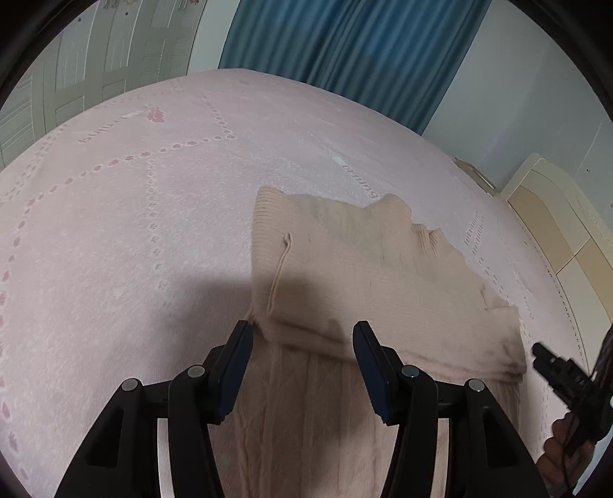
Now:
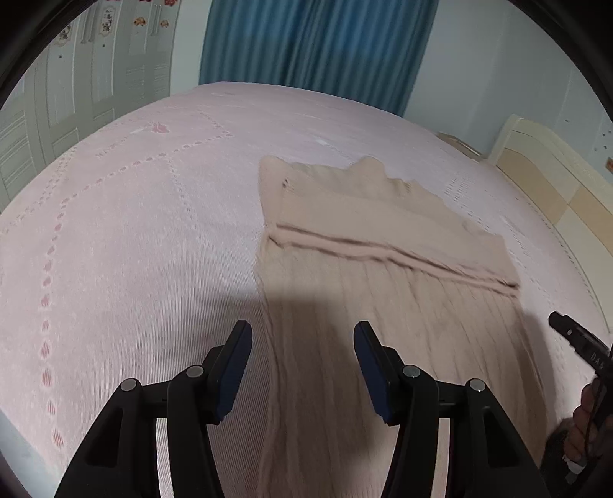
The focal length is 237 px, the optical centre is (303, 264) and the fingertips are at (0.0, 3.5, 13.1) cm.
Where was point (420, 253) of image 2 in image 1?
[439, 353]
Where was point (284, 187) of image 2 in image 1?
[286, 247]
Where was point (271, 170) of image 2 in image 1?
[271, 212]
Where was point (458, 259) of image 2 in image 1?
[475, 354]
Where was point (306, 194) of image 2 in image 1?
[312, 258]
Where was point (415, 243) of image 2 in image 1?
[436, 337]
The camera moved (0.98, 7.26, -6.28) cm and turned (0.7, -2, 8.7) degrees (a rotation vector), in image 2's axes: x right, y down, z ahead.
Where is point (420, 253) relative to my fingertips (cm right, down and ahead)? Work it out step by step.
Match in image 1: (439, 353)
Lens distortion: too large to triangulate
Depth: about 22.7 cm
Right of the camera: about 12.3 cm
Down from the camera: about -1.2 cm
Offset = (right, down, depth) - fingertips = (12.3, -1.2, 22.7) - (0.0, 3.5, 13.1) = (12.3, -4.7, 9.6) cm
Between the fingers? no
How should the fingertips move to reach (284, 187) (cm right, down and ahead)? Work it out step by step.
Match in image 1: (286, 247)
Lens distortion: small
Corrected for the turn = (286, 247) rotated by (-0.7, 2, -8.7) degrees = (292, 252)
Disparity in y = 252 - 187 = 65 px
Pixels from centre = 252 - 264 = -12 px
Depth = (focal length * move down - pixels from centre * move ahead) / disparity = (237 * 7.26 - (-12) * (-6.28)) / 65 = (1720.62 - 75.36) / 65 = 1645.26 / 65 = 25.3 cm
Right of the camera: about -2.1 cm
Down from the camera: about -8.6 cm
Offset = (right, down, depth) - fingertips = (-2.1, -8.6, 25.3) - (0.0, 3.5, 13.1) = (-2.1, -12.1, 12.2) cm
Between the fingers? no
